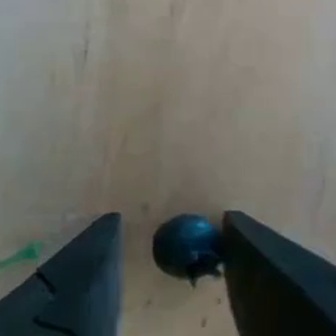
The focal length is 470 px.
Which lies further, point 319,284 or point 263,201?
point 263,201

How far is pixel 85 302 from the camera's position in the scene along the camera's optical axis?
0.066 m

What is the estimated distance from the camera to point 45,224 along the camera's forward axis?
10.6 cm

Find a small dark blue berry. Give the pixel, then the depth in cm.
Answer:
(185, 247), 10.6 cm

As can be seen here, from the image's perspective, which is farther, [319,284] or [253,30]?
[253,30]

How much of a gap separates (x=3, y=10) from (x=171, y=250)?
2.53 inches

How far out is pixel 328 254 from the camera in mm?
114

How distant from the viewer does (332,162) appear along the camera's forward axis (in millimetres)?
111

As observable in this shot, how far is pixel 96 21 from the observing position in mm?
102

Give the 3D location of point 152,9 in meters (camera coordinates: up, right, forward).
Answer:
(0.035, -0.004, 0.103)

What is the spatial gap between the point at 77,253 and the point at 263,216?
48mm

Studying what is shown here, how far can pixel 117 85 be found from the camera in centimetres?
10.4

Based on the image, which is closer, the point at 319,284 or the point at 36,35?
the point at 319,284

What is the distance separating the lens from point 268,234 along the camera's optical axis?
3.73 inches

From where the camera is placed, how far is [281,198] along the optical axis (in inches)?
4.36

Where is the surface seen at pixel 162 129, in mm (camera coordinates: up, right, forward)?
(9, -1, 106)

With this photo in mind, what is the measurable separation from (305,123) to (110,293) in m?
0.059

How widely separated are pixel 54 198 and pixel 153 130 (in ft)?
0.089
